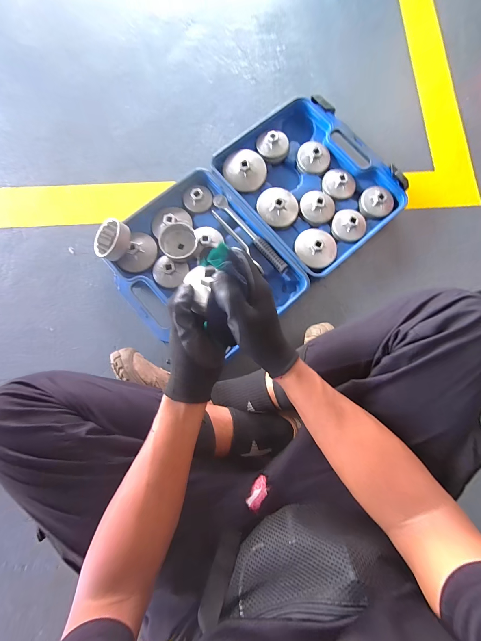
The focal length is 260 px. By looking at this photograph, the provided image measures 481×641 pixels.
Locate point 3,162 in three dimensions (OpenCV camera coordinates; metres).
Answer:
(-0.569, -0.380, 0.617)

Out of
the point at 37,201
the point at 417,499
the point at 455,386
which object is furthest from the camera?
the point at 37,201

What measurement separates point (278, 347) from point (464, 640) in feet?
0.873

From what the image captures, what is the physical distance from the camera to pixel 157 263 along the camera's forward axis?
21.90 inches

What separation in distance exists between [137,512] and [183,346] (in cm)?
18.9

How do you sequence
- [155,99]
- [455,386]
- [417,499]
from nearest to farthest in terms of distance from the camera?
[417,499]
[455,386]
[155,99]

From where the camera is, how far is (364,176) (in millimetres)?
609

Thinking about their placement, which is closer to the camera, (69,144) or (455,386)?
(455,386)

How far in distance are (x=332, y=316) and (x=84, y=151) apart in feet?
2.369

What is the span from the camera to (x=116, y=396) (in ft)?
1.189

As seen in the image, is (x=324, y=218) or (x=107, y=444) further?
(x=324, y=218)

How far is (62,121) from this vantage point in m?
0.634

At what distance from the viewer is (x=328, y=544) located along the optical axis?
0.948 ft

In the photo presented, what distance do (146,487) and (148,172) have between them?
65.7cm

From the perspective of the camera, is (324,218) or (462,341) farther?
(324,218)

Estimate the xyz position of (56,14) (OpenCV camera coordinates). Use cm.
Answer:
(-51.3, -85.3, 71.4)

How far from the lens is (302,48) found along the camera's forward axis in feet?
2.305

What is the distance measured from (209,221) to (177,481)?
0.513 metres

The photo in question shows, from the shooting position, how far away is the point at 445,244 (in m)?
0.600

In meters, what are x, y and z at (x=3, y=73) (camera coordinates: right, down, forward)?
(-0.601, -0.625, 0.649)

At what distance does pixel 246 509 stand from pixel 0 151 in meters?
0.937

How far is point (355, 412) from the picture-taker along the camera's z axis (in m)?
0.317

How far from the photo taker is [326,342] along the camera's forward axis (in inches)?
15.69
